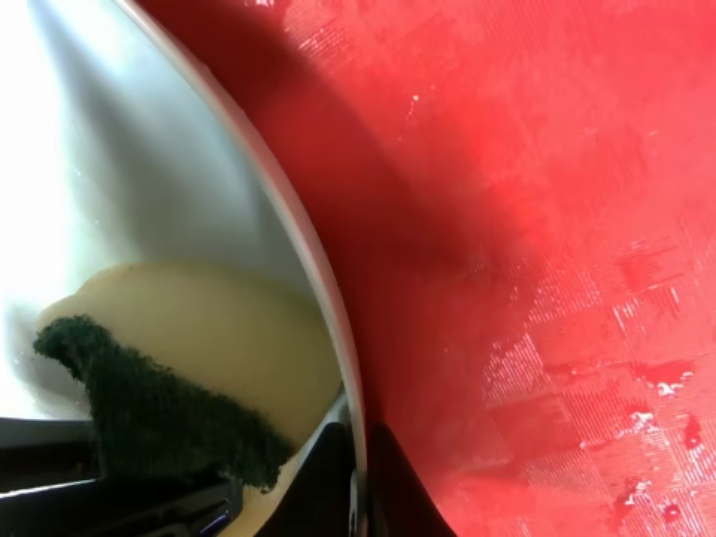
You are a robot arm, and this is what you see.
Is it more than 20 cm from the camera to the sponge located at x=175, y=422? No.
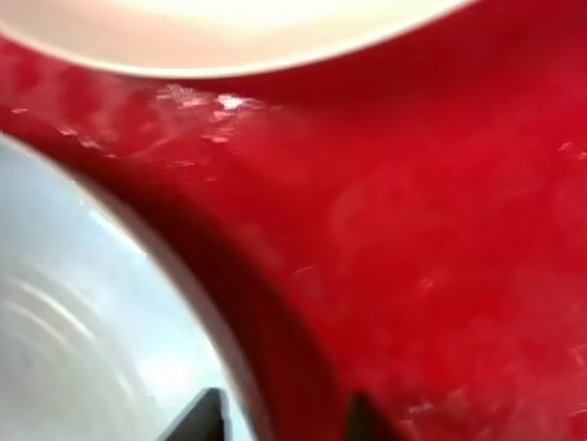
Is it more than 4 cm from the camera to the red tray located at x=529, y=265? Yes.
